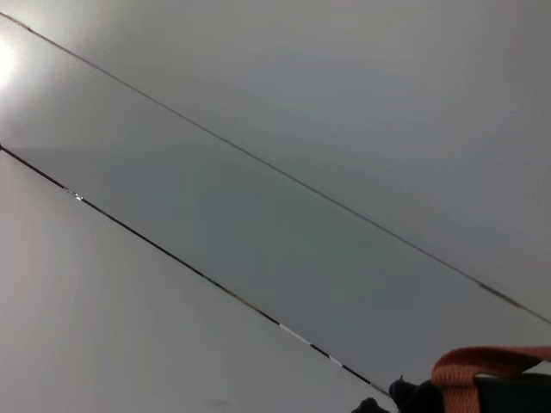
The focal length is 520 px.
Prompt: In three-dimensional space, how far apart are the surface at [170, 347] and the surface at [182, 182] in millimetres?
Response: 303 millimetres

Prompt: Estimate the distance that separates the surface at [65, 216] and the surface at [250, 392]. (in millimetres)
Response: 491 millimetres

Prompt: distance camera the surface at [108, 379]
(in millimetres)
Response: 854 millimetres

Prompt: If I'm looking through this camera, how far away is the surface at [521, 175] in millimetres?
Response: 431 millimetres

Prompt: I'd like the distance from the camera to the surface at [250, 392]. (in millimetres)
Response: 859 millimetres

Prompt: From the camera, how far is the surface at [182, 182] in millimetres?
Response: 764 millimetres

